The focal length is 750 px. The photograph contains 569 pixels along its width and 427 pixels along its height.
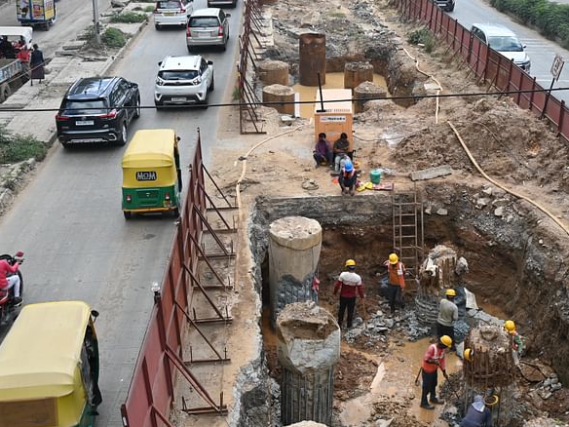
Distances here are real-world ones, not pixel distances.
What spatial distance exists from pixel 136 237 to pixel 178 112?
9.04m

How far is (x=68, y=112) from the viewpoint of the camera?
20.8m

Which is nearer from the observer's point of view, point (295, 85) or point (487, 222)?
point (487, 222)

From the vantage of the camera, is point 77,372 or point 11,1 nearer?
point 77,372

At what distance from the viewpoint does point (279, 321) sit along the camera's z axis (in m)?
12.3

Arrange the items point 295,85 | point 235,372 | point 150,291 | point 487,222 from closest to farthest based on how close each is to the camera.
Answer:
point 235,372 → point 150,291 → point 487,222 → point 295,85

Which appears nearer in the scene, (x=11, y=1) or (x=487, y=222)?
(x=487, y=222)

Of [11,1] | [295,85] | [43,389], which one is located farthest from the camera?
[11,1]

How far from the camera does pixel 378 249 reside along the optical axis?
59.7 ft

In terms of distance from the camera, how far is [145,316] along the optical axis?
13.6m

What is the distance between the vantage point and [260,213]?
56.9ft

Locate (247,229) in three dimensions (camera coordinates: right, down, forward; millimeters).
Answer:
(-760, 335, 16238)

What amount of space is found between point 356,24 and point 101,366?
90.9 feet

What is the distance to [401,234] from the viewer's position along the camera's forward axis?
17.8m

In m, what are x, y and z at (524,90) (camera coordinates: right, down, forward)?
(6.93, -3.55, 21.04)

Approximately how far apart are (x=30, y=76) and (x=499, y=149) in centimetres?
1866

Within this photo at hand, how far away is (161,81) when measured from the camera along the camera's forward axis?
2438 centimetres

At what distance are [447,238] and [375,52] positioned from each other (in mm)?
16314

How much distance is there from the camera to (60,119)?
20811 millimetres

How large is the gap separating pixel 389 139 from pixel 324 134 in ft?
9.14

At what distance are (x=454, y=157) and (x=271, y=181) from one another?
195 inches

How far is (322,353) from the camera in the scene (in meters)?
11.9

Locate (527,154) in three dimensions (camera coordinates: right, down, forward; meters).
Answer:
(6.31, -1.53, 19.01)
